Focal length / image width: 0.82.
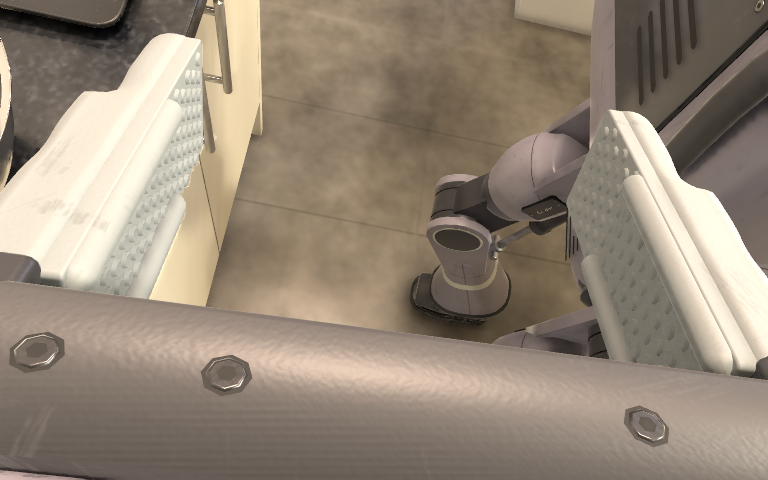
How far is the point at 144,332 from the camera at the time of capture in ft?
0.21

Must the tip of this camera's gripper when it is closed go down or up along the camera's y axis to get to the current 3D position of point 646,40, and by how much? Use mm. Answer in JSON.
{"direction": "up", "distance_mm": 101}

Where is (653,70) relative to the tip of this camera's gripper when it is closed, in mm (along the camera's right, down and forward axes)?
(161, -77, 236)

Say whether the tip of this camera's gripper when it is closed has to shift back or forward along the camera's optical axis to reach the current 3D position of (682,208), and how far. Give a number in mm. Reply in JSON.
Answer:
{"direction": "back", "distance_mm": 34}

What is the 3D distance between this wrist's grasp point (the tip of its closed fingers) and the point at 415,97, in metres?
1.59

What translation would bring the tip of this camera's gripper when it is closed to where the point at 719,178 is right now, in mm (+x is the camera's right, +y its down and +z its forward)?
(170, -5, 176)

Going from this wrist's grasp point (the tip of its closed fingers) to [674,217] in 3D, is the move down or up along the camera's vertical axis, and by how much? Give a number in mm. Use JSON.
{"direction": "down", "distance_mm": 23}

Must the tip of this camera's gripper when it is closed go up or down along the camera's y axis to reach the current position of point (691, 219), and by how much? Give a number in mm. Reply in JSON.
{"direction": "down", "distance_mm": 23}

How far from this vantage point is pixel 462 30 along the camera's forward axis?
1.81m

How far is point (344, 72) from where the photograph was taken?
5.556ft

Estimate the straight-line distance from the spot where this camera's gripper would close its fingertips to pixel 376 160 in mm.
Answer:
1467

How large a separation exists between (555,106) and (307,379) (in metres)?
1.81

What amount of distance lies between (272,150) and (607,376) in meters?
1.55

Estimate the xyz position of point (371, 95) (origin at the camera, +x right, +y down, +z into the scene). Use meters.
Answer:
(-0.033, -0.384, 1.680)

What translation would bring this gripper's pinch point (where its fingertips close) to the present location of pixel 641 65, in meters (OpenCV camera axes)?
(0.161, -0.085, 0.254)

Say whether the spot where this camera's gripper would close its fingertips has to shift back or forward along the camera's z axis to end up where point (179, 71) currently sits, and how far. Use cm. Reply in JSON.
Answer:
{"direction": "back", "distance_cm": 2.6}

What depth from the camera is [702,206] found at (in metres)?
0.12

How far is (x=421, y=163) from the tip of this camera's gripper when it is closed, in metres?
1.49

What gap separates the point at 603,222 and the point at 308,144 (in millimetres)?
1491

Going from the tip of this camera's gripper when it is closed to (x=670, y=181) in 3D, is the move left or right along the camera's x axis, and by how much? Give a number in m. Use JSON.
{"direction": "right", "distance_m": 0.052}
